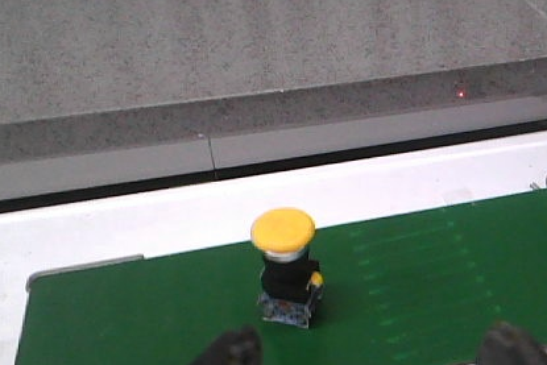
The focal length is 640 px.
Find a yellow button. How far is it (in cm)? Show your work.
Pixel: (282, 231)
Edges: (252, 231), (314, 231)
Apparent size = 314 - 252 = 62 px
Real size ~ 3.7 cm
Distance from the camera = focal length * real size / apparent size = 640 * 3.7 / 62 = 38.2 cm
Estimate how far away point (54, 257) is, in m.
0.568
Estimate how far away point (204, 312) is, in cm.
42.8
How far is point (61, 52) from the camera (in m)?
0.659
